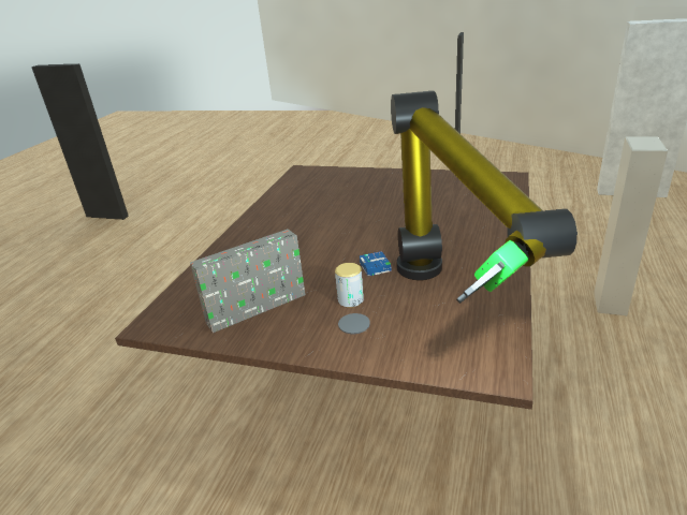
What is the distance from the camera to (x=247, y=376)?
222.3cm

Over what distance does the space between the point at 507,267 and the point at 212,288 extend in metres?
0.749

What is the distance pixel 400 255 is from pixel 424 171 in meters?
0.276

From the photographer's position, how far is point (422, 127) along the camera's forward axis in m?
1.361

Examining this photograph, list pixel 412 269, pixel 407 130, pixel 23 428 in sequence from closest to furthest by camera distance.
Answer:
pixel 407 130
pixel 412 269
pixel 23 428

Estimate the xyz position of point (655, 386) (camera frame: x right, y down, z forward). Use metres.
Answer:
(1.205, 0.500, 1.988)

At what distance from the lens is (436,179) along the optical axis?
223.0 cm

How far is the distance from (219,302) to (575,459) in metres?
1.303

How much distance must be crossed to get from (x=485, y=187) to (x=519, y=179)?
3.390 feet

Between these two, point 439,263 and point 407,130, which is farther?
point 439,263

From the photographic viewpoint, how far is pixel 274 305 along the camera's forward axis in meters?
1.491

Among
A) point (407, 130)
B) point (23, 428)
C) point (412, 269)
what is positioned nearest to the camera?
point (407, 130)

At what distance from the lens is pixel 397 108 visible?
1382 mm

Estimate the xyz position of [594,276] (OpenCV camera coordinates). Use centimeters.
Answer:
(129.8, 9.7, 266.4)

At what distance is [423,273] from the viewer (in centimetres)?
154.0

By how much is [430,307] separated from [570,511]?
801mm

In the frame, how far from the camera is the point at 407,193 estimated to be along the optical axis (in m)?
1.490

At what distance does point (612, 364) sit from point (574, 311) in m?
0.364

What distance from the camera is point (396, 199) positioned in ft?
6.850

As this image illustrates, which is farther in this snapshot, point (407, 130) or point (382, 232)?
point (382, 232)

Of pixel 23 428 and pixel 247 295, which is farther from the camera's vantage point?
pixel 23 428

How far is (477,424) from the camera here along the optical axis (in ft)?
6.235

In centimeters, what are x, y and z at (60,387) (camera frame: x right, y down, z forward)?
(-123.8, 57.1, 225.2)
